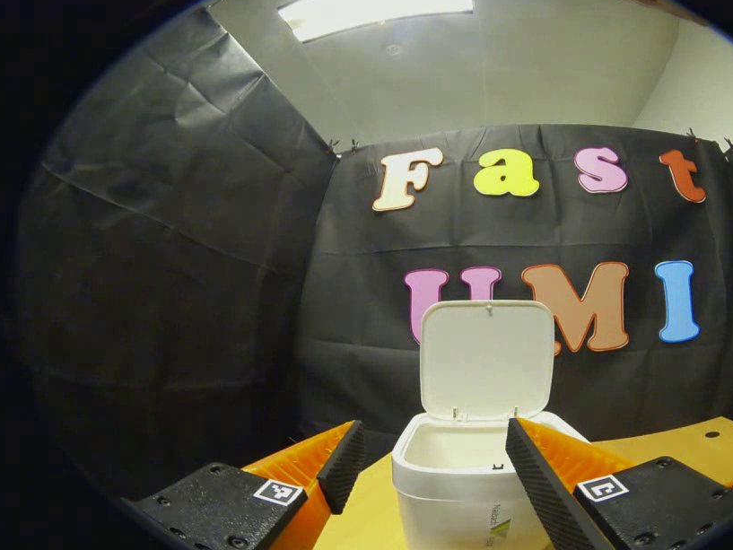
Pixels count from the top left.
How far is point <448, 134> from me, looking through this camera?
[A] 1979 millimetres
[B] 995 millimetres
B
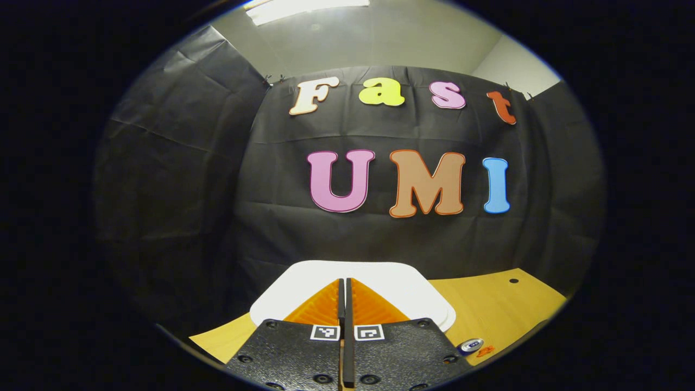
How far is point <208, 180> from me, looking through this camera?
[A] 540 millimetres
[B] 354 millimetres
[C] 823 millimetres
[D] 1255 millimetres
A
